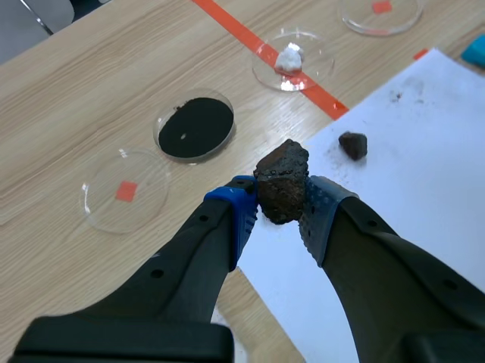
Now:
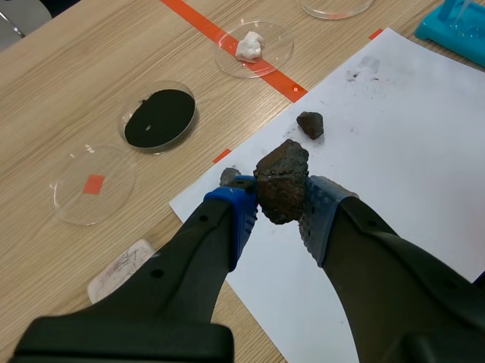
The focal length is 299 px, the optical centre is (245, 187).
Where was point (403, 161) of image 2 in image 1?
[448, 189]
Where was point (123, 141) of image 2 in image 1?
[157, 147]
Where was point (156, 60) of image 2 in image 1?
[191, 65]
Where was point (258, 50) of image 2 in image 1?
[298, 63]
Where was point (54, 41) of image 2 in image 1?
[86, 40]
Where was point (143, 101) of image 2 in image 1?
[178, 108]
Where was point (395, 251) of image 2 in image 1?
on the gripper
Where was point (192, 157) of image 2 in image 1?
[229, 170]
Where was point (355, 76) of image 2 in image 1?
[398, 96]
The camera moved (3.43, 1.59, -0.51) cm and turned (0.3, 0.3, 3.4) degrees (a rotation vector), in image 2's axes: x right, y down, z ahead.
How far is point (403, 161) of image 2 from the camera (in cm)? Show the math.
In image 1: (448, 189)
Lens distortion: small
Without the rotation = (448, 189) rotated by (-0.3, -0.3, -3.4) degrees = (446, 179)
Parallax in x = 446 - 403 = 43 px
Pixels from centre = 446 - 245 = 201 px
Depth = (focal length * move right - pixels from centre * move ahead) / parallax = (299 * 3.43 - 201 * (-0.51)) / 43 = (1025.57 - (-102.51)) / 43 = 1128.08 / 43 = 26.2 cm
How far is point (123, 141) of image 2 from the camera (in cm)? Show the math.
In image 1: (157, 147)
Lens distortion: small
Without the rotation = (157, 147) rotated by (-0.3, -0.3, -3.4) degrees = (153, 154)
Parallax in x = 153 - 123 = 30 px
Pixels from centre = 153 - 245 = -92 px
Depth = (focal length * move right - pixels from centre * move ahead) / parallax = (299 * 3.43 - (-92) * (-0.51)) / 30 = (1025.57 - 46.92) / 30 = 978.65 / 30 = 32.6 cm
